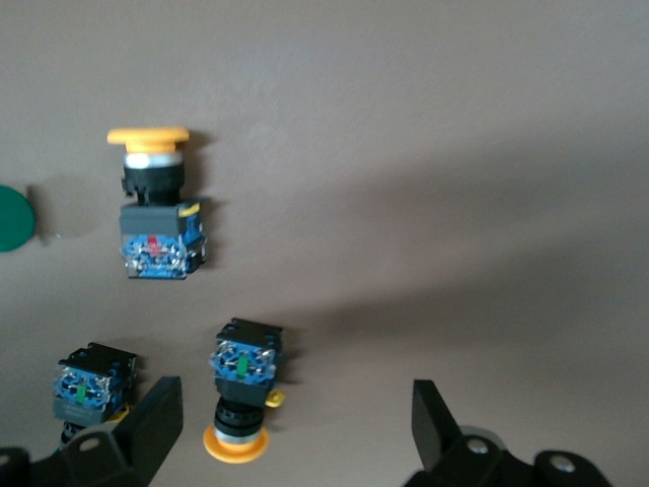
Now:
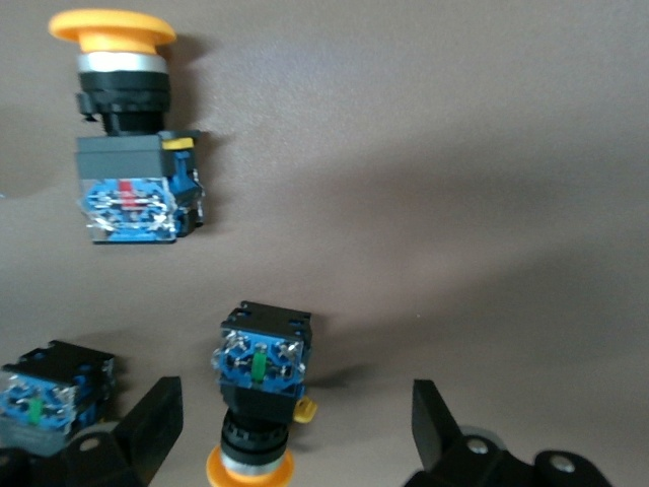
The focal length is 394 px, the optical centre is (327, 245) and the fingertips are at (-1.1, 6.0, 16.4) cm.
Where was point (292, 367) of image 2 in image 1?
[266, 367]
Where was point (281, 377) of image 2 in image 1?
[257, 374]
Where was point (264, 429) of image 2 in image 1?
[245, 411]
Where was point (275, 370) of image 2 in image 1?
[254, 369]
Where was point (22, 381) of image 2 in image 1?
[72, 372]
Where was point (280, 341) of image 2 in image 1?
[257, 348]
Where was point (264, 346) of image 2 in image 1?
[246, 352]
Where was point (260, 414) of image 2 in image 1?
[242, 400]
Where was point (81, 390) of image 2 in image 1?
[113, 379]
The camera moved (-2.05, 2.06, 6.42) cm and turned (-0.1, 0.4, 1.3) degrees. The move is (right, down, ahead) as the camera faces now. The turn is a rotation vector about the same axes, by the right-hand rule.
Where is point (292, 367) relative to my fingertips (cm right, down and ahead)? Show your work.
In image 1: (266, 367)
Lens distortion: small
Corrected for the turn = (266, 367) rotated by (0.1, -0.4, -1.3) degrees = (266, 368)
Disparity in x = 266 - 292 = -26 px
Pixels from centre = 266 - 327 = -61 px
Depth = (focal length · move right - pixels from centre · move ahead) / disparity = (394 · (-2.05) - (-61) · 6.42) / (-26) = (-807.7 - (-391.62)) / (-26) = -416.08 / (-26) = 16.0 cm
Right of the camera = (x - centre x) · depth / focal length = (292 - 327) · 16.0 / 394 = -1.4 cm
Down from the camera = (y - centre y) · depth / focal length = (367 - 245) · 16.0 / 394 = 5.0 cm
Offset = (right, down, depth) - fingertips = (-1.4, 5.0, 16.0) - (-1.1, 6.0, 16.4) = (-0.3, -1.0, -0.4) cm
Between the fingers? maybe
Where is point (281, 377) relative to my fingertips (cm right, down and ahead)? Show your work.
In image 1: (257, 374)
Lens distortion: small
Corrected for the turn = (257, 374) rotated by (0.1, -0.4, -1.3) degrees = (257, 375)
Disparity in x = 257 - 281 = -24 px
Pixels from centre = 257 - 327 = -70 px
Depth = (focal length · move right - pixels from centre · move ahead) / disparity = (394 · (-2.05) - (-70) · 6.42) / (-24) = (-807.7 - (-449.4)) / (-24) = -358.3 / (-24) = 14.9 cm
Right of the camera = (x - centre x) · depth / focal length = (281 - 327) · 14.9 / 394 = -1.7 cm
Down from the camera = (y - centre y) · depth / focal length = (377 - 245) · 14.9 / 394 = 5.0 cm
Offset = (right, down, depth) - fingertips = (-1.7, 5.0, 14.9) - (-1.1, 6.0, 16.4) = (-0.6, -1.0, -1.5) cm
Between the fingers? maybe
